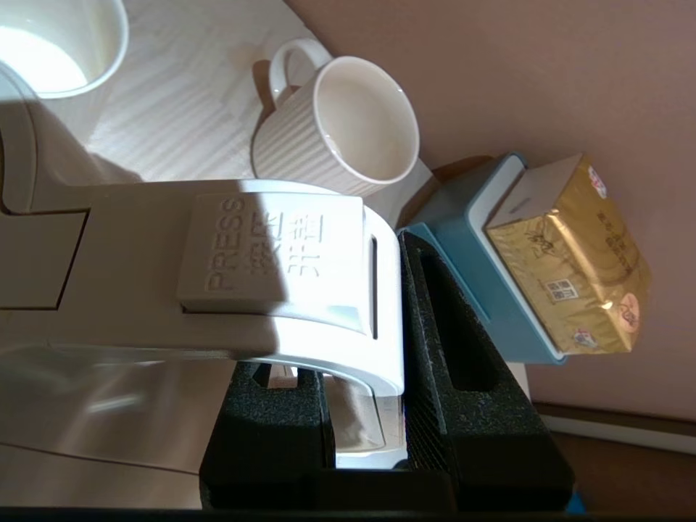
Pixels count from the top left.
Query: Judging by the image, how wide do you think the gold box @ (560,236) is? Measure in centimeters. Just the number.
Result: 9.9
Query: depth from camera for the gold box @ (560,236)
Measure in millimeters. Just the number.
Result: 341
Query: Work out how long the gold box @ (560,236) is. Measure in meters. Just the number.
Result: 0.169
